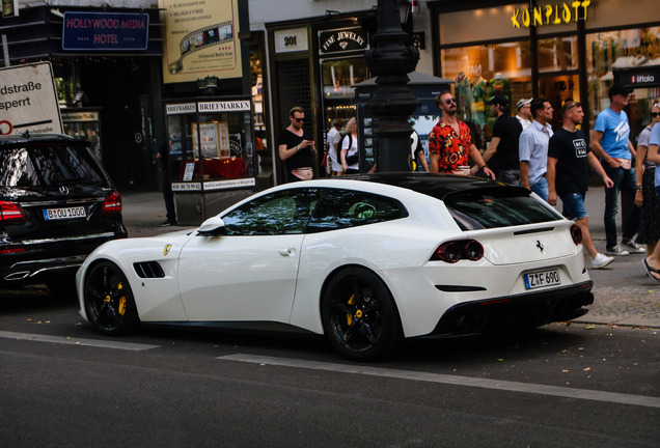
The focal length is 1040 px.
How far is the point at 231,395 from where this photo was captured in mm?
6523

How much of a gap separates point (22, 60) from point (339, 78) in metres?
8.26

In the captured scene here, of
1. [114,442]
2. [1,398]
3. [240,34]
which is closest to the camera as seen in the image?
[114,442]

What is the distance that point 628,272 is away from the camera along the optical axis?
35.5 feet

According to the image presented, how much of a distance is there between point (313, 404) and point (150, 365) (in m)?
1.88

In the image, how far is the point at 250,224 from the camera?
8.16 m

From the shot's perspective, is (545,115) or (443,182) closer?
(443,182)

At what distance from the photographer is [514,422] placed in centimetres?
557

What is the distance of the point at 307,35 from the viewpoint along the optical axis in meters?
23.8

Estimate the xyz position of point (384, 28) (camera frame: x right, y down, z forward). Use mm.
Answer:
(552, -1982, 10562)

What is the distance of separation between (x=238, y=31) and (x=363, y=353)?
19.3 metres

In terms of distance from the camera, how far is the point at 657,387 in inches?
246

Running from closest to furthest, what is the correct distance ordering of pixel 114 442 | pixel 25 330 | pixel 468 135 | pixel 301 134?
pixel 114 442 → pixel 25 330 → pixel 468 135 → pixel 301 134

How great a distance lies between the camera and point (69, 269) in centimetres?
1070

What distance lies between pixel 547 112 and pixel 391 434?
731 centimetres

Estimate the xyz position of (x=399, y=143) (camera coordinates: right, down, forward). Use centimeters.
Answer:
(70, -82, 1057)

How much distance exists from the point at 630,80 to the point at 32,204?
25.7ft

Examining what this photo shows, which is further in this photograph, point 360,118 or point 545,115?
point 360,118

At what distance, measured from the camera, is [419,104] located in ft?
36.0

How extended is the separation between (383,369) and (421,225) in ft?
3.33

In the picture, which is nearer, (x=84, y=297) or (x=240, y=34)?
(x=84, y=297)

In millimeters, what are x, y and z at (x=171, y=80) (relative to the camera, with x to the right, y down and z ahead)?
(-4164, -3781, 27422)

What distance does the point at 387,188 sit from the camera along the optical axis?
7.49 m
